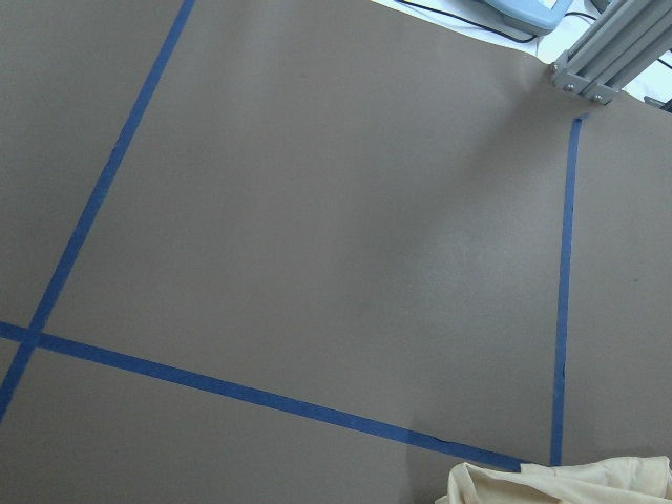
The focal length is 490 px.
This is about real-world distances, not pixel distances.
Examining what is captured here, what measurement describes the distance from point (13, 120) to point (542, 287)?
17.89 inches

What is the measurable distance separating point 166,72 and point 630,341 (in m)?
0.466

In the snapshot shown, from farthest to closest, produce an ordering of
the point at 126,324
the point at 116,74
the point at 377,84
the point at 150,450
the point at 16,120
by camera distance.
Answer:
the point at 377,84 → the point at 116,74 → the point at 16,120 → the point at 126,324 → the point at 150,450

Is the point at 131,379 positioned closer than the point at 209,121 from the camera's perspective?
Yes

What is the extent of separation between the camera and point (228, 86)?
1.399 ft

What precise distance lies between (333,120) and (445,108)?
11.4 centimetres

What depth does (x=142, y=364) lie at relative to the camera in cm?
34.1

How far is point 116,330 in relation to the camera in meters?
0.345

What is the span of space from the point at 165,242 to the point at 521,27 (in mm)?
570

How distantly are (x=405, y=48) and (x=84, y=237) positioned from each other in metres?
0.340

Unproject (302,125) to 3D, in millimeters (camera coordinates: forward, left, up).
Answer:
(430, 30, 114)

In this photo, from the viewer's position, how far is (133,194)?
0.378 meters

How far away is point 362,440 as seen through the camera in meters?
0.356

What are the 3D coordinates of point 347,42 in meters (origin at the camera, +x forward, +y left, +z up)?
(0.469, -0.010, 0.204)

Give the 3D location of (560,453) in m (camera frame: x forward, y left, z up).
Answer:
(0.382, -0.175, -0.155)

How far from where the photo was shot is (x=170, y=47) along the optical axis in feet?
1.401

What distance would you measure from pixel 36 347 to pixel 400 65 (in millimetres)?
390

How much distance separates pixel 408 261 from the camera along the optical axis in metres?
0.410

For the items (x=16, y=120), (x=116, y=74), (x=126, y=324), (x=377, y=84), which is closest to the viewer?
(x=126, y=324)

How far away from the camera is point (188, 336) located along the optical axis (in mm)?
354

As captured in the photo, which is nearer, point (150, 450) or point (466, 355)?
point (150, 450)

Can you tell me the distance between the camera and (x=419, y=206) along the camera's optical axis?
42.9 centimetres

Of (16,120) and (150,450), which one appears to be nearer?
(150,450)
